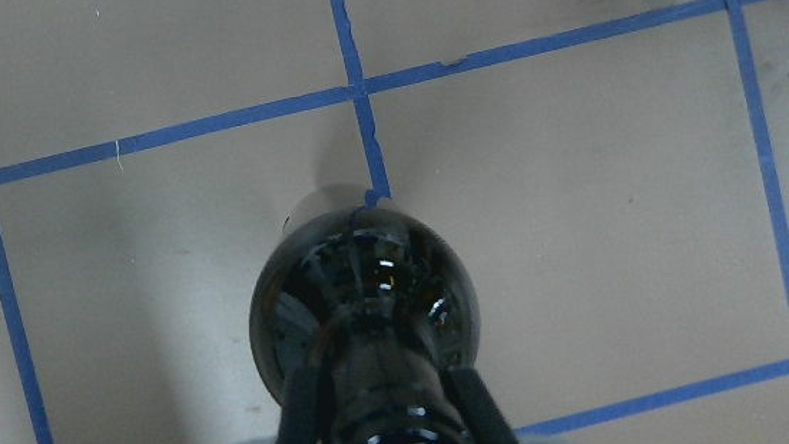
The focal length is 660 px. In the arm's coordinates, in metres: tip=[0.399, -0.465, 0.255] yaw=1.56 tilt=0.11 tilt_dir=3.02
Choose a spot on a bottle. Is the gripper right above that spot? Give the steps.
Bottle: at (367, 308)
Where the gripper would land: (384, 407)
Offset right in the picture ~ -0.002 m
Offset up in the picture ~ 0.020 m
Picture right, in the arm's axes = (cos(yaw), sin(yaw)) = (cos(1.56), sin(1.56)) = (0.011, 1.000)
Picture up, in the arm's axes = (-sin(yaw), cos(yaw)) = (-1.000, 0.011)
Move = offset right * picture right + offset up * picture up = -0.002 * (0.011, 1.000) + 0.020 * (-1.000, 0.011) = (-0.020, -0.002) m
Target = tip + move = (0.399, -0.465) + (-0.020, -0.002) = (0.379, -0.467) m
Distance to move = sqrt((-0.020)**2 + (-0.002)**2) = 0.02010 m
Lined up (within 0.02 m)? 0.02010 >= 0.02, so no
